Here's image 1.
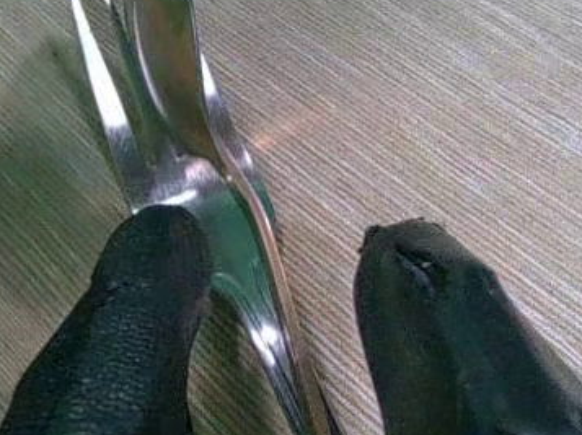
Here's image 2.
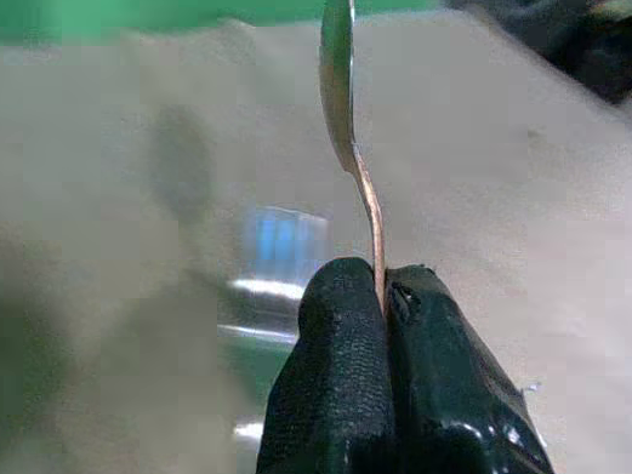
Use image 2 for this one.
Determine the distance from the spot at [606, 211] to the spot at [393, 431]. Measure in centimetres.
28.2 centimeters
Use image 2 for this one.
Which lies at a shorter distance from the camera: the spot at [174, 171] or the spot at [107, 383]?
the spot at [107, 383]
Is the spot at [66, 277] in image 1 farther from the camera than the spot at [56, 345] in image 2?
no
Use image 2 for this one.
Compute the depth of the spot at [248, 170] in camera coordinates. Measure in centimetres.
22.9 centimeters
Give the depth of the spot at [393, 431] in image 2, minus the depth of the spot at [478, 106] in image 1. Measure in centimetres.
-8.9 centimeters
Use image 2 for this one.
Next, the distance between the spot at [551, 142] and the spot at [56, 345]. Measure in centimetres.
30.8 centimeters
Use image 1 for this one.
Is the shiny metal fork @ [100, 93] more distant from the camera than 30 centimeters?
no
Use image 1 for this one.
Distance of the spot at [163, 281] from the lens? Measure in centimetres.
7.6 centimeters
